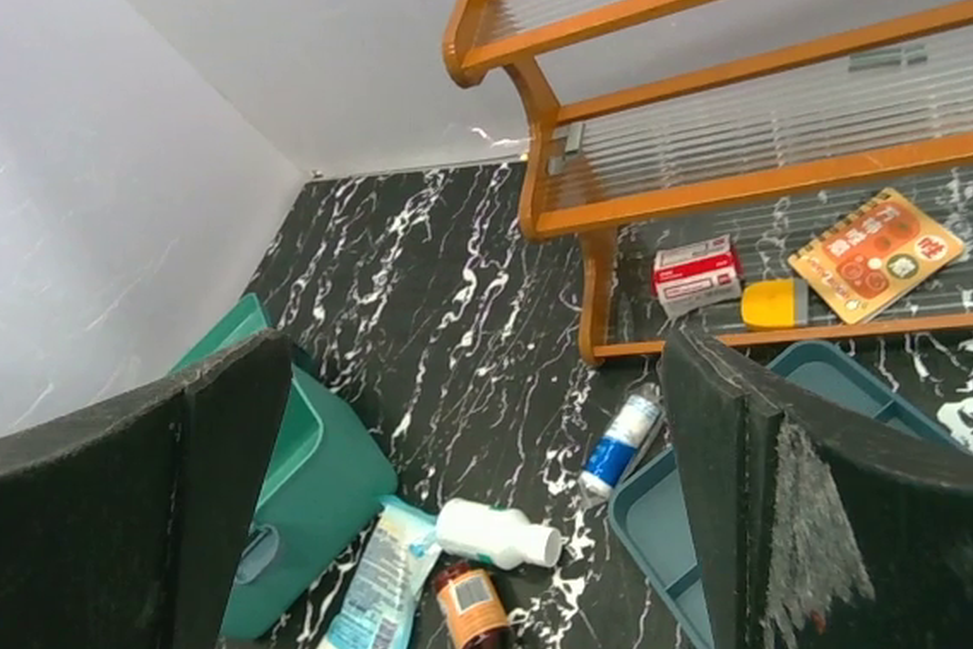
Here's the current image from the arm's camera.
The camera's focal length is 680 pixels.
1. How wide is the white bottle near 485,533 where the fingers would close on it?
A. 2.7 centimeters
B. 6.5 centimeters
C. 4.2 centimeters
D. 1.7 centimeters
C.
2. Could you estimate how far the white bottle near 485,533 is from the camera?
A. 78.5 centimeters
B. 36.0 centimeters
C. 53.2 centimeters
C.
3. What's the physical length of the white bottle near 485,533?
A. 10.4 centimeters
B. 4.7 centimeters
A.
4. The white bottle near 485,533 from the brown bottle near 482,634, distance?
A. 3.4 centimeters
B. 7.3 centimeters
B.
